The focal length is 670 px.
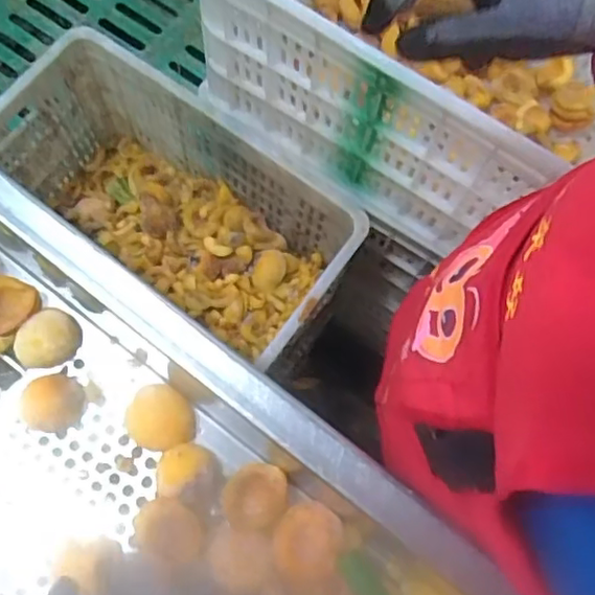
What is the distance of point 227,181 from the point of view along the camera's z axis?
3.672ft

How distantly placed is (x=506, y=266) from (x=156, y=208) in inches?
32.80

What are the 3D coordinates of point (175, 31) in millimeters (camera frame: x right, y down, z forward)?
(-348, -754, 1891)

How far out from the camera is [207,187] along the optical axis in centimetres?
115.2

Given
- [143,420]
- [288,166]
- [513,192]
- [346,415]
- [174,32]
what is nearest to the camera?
[143,420]

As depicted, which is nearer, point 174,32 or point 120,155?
point 120,155

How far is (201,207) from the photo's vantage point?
1140 millimetres

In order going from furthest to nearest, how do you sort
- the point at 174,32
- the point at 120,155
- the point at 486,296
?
the point at 174,32 > the point at 120,155 > the point at 486,296

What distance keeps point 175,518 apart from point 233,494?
4.9 cm

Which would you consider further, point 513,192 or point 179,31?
point 179,31

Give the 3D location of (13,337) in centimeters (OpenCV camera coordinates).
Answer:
(-24.8, 3.5, 58.1)

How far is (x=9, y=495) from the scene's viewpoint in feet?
1.80

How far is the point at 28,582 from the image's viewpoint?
0.53 metres

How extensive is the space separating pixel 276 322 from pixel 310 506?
0.59 meters

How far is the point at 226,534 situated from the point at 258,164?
0.61 meters

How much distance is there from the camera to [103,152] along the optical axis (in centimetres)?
125.4

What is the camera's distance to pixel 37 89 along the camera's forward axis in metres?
1.03

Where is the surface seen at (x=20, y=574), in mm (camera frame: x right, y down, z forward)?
(-220, 220, 530)

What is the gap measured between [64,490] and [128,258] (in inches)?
24.83

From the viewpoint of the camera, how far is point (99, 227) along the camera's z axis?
119.3cm

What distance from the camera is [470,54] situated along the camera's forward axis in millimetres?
404

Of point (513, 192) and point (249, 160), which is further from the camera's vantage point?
point (249, 160)

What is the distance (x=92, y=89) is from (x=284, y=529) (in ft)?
2.98
